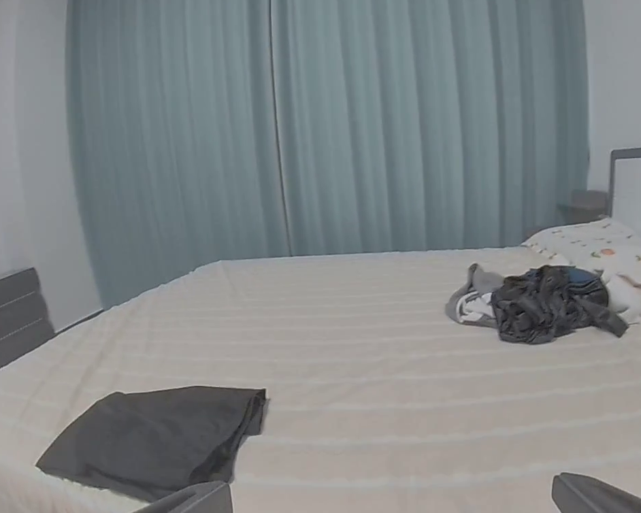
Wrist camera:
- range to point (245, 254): 219 cm
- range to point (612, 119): 129 cm
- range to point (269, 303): 108 cm
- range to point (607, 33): 121 cm
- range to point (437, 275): 116 cm
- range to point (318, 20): 180 cm
